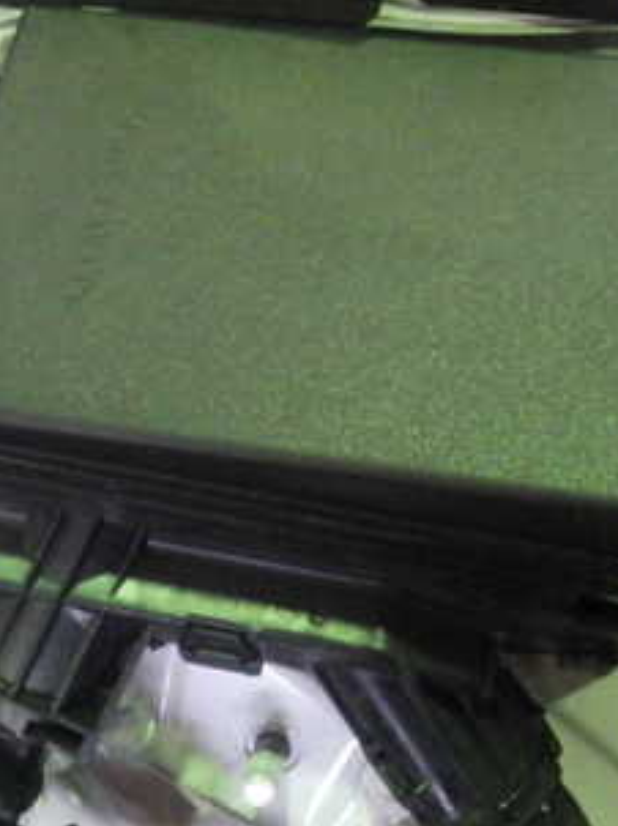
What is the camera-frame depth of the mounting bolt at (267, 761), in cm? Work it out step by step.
Edges: (278, 722), (255, 812)
True size across the view ≈ 3.3 cm
Size in pixels = √((278 - 255)² + (812 - 722)²) = 93 px
Focal length ≈ 1470 px
Distance = focal length × true size / size in pixels = 1470 × 3.3 / 93 = 52.2 cm
